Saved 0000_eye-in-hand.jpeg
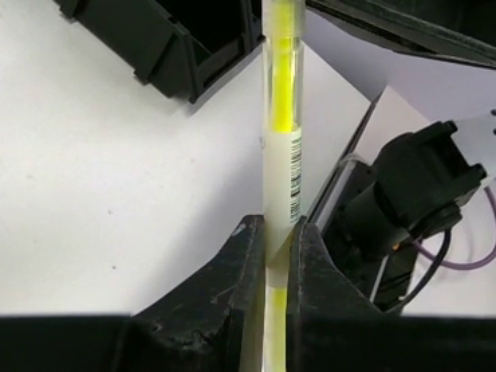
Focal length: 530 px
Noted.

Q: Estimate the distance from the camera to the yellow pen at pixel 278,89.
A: 12cm
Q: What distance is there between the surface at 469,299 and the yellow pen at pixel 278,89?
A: 55cm
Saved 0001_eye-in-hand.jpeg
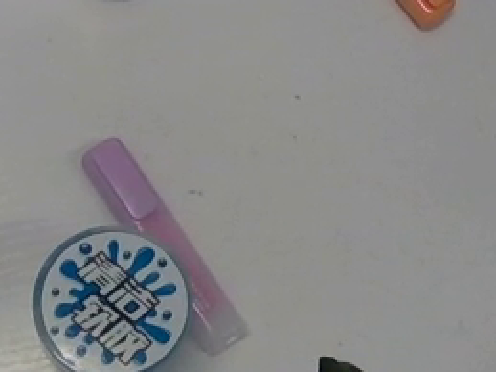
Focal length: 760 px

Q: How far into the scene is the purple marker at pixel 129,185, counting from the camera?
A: 36cm
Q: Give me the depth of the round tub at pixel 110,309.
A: 29cm
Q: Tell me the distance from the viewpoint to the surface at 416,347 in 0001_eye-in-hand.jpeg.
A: 38cm
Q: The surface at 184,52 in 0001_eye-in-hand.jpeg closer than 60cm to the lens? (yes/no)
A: Yes
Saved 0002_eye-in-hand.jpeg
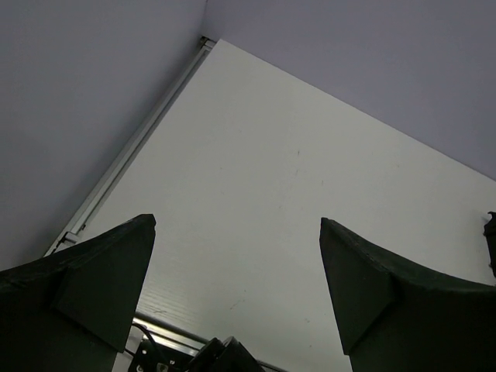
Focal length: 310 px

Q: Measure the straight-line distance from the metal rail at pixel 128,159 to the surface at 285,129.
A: 36cm
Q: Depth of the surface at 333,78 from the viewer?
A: 82cm
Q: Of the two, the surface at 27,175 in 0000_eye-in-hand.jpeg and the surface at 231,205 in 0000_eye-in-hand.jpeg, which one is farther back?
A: The surface at 231,205 in 0000_eye-in-hand.jpeg
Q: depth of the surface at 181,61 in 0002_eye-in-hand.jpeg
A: 75cm
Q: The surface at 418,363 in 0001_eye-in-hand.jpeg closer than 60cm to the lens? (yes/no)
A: Yes
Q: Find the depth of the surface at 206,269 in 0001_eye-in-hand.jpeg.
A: 37cm
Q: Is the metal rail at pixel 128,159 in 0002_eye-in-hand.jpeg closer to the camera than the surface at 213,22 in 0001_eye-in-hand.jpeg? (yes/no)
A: No
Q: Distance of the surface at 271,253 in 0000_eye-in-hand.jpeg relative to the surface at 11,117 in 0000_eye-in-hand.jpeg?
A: 36cm
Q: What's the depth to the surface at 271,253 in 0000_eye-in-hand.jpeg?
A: 13cm
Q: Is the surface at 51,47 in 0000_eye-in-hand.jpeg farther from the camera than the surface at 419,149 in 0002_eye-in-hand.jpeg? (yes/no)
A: No
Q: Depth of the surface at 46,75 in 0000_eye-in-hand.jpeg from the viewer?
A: 46cm
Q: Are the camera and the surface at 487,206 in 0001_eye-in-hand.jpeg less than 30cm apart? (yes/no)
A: No
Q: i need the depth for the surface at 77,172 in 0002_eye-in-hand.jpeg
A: 47cm
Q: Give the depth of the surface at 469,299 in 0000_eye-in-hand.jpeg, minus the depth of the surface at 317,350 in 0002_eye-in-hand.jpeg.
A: 9cm
